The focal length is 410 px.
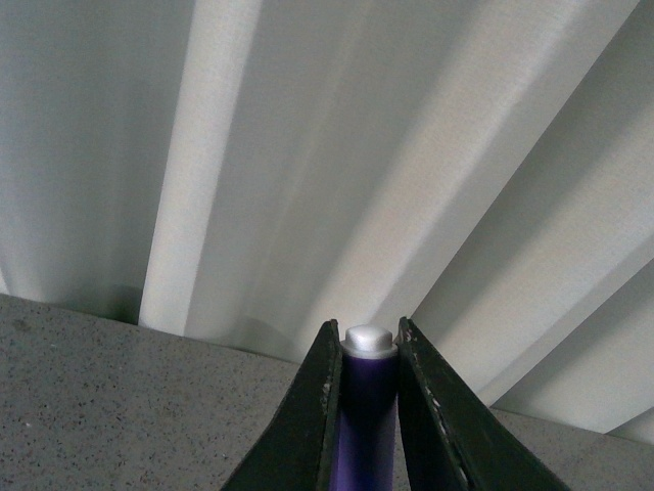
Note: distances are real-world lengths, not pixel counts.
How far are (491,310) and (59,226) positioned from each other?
37.7cm

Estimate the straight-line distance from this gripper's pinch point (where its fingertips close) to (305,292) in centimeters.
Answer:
30.4

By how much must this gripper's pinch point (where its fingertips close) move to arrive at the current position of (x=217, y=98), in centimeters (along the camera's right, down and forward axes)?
(-7.2, -11.0, 13.4)

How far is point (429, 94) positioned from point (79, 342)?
33.2 cm

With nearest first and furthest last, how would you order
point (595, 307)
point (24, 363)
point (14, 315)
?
point (24, 363), point (14, 315), point (595, 307)

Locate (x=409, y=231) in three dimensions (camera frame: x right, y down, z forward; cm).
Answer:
(6.1, -1.5, 30.5)

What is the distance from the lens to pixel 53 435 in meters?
0.273

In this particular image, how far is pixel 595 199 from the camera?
30.9 centimetres

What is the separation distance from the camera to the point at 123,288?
37.9cm

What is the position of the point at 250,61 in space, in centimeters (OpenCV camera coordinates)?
(-4.2, -10.4, 22.3)

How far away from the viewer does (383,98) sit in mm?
292

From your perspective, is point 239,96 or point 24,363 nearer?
point 239,96

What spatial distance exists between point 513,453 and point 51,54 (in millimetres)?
302

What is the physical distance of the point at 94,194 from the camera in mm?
312

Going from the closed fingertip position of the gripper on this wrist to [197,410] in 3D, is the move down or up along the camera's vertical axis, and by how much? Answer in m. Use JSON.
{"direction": "down", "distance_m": 0.106}

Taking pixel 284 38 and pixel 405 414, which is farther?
pixel 284 38

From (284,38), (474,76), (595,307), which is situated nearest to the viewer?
(284,38)

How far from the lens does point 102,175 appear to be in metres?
0.306

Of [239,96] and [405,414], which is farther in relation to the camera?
[239,96]

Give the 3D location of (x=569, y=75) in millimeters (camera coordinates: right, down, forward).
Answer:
(144, -104, 239)

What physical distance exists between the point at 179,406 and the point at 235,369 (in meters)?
0.061

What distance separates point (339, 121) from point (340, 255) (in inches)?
4.70

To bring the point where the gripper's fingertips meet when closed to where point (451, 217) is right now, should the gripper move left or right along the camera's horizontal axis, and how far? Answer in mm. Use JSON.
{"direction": "right", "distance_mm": 81}

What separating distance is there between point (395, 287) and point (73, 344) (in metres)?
0.267

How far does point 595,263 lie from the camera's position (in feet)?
1.065

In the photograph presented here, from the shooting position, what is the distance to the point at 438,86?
26.7 centimetres

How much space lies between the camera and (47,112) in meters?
0.259
